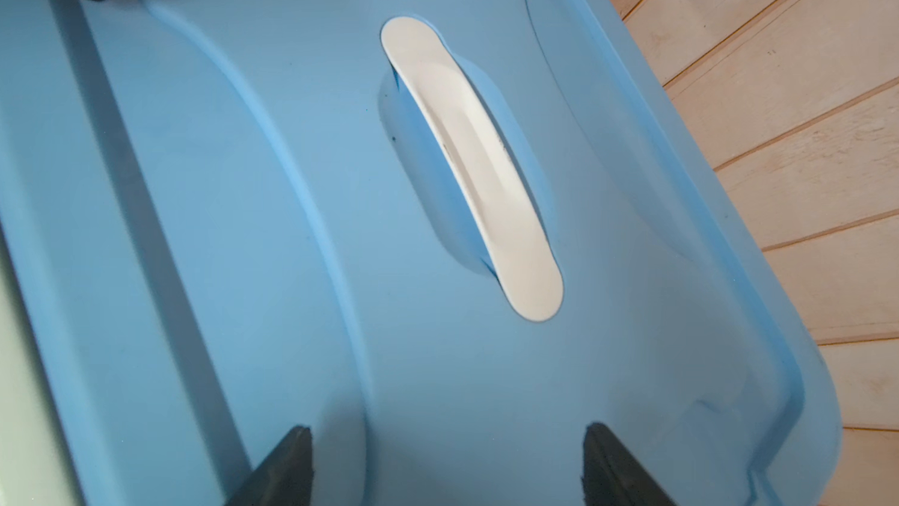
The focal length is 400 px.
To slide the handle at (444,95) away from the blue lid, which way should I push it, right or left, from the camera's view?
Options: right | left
right
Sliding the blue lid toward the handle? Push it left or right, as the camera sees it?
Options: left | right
right
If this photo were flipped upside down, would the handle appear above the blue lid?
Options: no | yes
no
